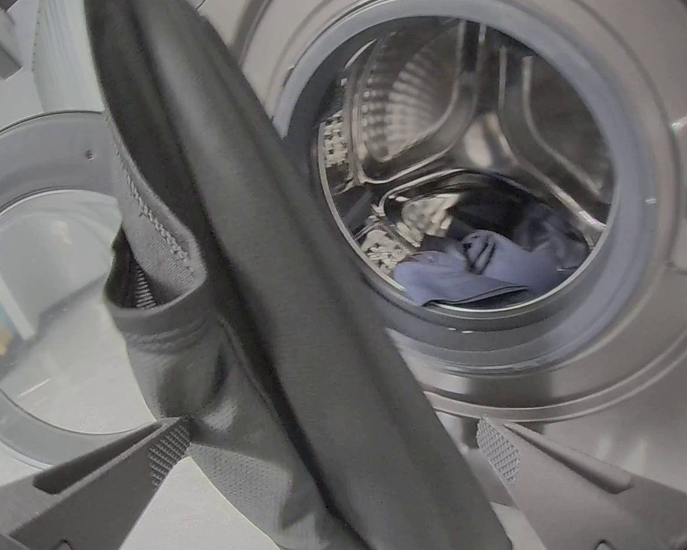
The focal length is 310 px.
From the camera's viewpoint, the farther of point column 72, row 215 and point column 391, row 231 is point column 391, row 231.
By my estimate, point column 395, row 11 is 6.2 inches from the camera.
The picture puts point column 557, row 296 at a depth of 10.3 inches.
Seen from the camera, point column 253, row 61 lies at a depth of 9.6 inches.
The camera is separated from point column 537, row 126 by 14.3 inches.
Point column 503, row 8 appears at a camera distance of 5.0 inches.
